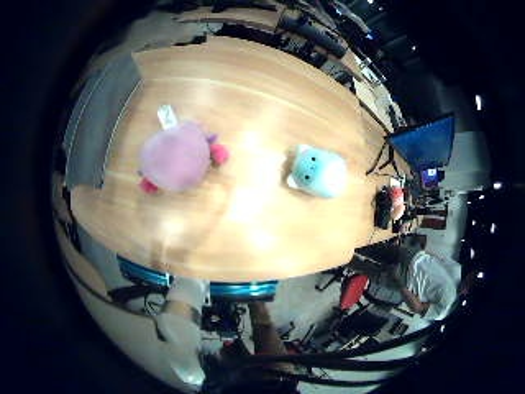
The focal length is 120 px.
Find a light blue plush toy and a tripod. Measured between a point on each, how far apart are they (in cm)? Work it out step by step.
Light blue plush toy: pixel (317, 171), depth ≈ 22.4 cm
Tripod: pixel (383, 155), depth ≈ 54.1 cm
Difference in the image plane ≈ 55.2 cm
Depth difference = 54.1 − 22.4 = 31.7 cm
Straight-line distance = √(difference in the image plane² + depth difference²) = √(55.2² + 31.7²) = 63.7 cm
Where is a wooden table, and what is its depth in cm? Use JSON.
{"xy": [246, 222], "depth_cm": 25.4}
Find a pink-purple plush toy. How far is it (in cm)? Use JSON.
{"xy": [174, 156], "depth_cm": 14.3}
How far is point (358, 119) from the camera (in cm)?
42.0
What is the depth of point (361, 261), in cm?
41.1
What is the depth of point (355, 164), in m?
0.386
